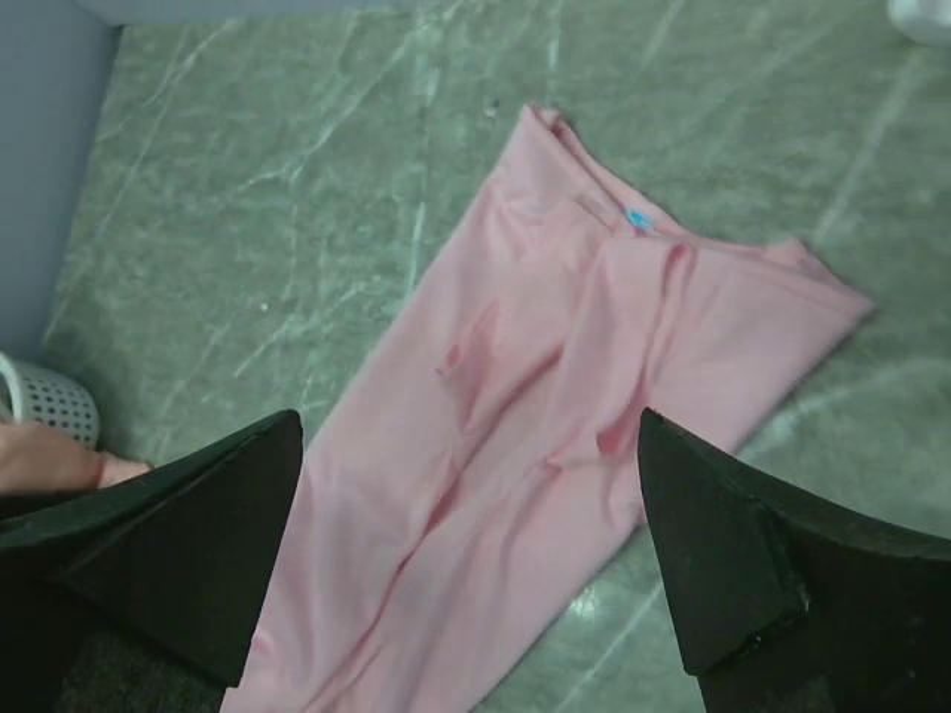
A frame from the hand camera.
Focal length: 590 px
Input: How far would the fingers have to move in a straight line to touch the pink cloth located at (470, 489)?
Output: The pink cloth located at (470, 489) is 0.263 m away.
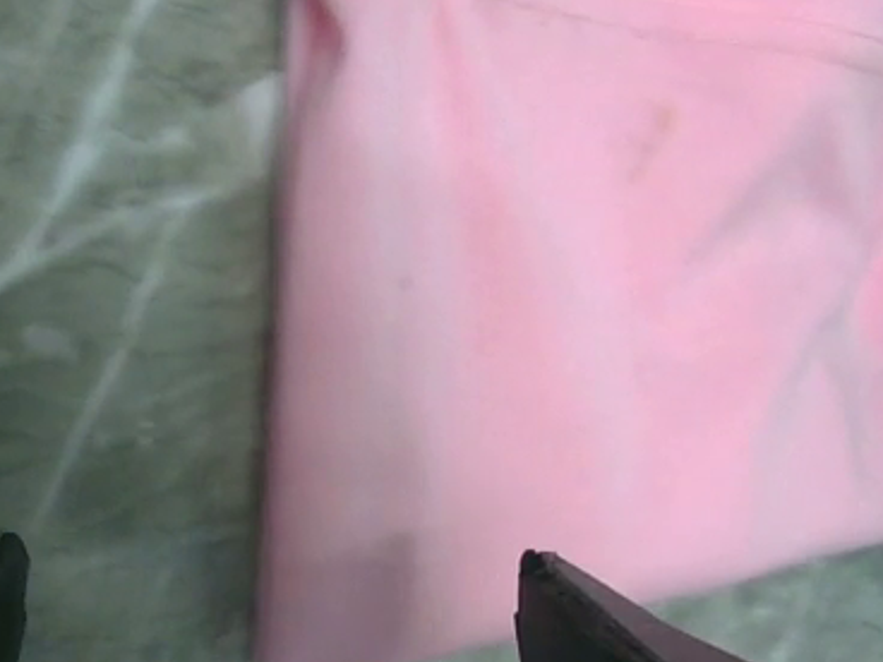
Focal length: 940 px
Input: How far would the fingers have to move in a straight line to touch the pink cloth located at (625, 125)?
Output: The pink cloth is 0.125 m away.
